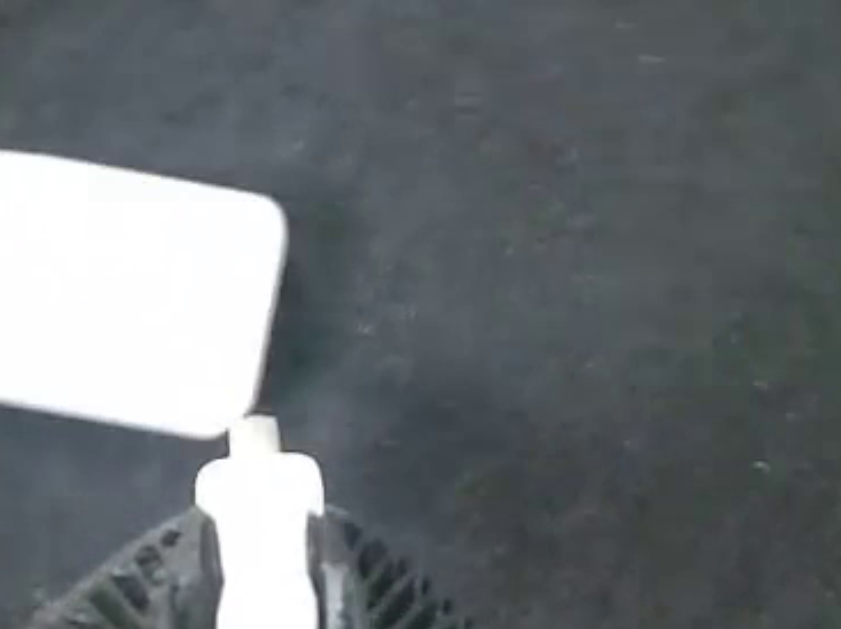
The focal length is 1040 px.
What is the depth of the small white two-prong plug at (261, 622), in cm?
12.4
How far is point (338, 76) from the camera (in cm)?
14.9
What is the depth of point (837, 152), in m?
0.153
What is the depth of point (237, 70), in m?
0.148
